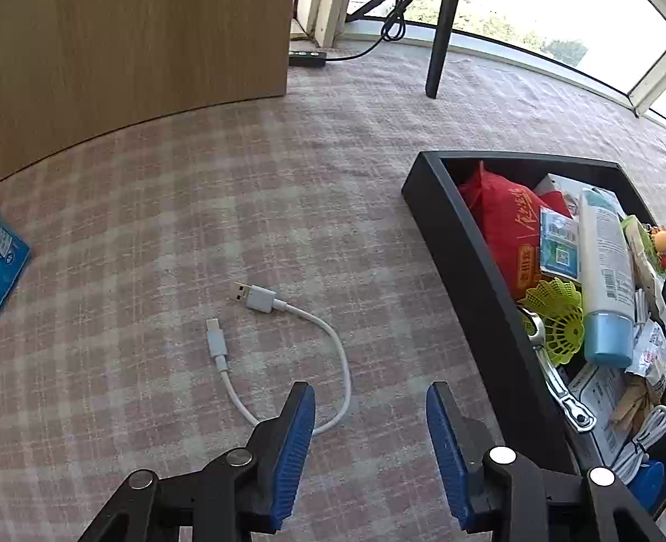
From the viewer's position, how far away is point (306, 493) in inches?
6.38

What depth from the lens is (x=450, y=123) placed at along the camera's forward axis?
1.079 feet

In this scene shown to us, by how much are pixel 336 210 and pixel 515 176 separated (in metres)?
0.162

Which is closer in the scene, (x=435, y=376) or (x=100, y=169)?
(x=435, y=376)

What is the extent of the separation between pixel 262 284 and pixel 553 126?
17.80 inches

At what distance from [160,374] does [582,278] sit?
27.7 centimetres

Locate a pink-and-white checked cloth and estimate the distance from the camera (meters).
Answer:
(166, 191), 0.238 meters

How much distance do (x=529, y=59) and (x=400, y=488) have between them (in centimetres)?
68.0

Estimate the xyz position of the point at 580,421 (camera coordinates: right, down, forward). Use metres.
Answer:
(0.141, 0.085, 0.144)

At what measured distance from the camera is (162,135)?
0.868 feet

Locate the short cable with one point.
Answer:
(261, 299)

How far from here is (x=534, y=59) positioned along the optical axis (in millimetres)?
472

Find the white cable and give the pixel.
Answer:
[346, 372]

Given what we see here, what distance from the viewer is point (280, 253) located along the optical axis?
0.743ft

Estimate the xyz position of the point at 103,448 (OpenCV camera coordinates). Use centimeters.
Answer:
(-14.4, 10.1, 15.3)

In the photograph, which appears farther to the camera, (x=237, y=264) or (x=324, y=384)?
(x=237, y=264)

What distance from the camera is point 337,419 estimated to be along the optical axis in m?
0.183

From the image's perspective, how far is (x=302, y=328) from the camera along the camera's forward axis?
20.7 centimetres

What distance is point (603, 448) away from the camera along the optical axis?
145 millimetres

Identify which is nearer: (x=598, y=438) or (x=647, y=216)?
(x=598, y=438)
